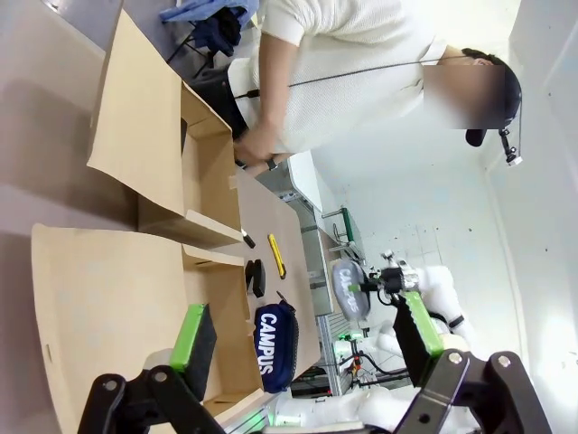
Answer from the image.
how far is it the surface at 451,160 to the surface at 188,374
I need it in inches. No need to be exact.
Approximately 163 inches
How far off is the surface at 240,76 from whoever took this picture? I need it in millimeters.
Approximately 840 millimeters
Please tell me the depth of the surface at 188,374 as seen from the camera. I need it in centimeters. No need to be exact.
Approximately 10 centimeters
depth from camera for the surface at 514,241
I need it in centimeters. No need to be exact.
Approximately 292 centimeters
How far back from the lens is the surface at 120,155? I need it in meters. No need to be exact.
Approximately 0.29 meters
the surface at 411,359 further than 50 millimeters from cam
Yes
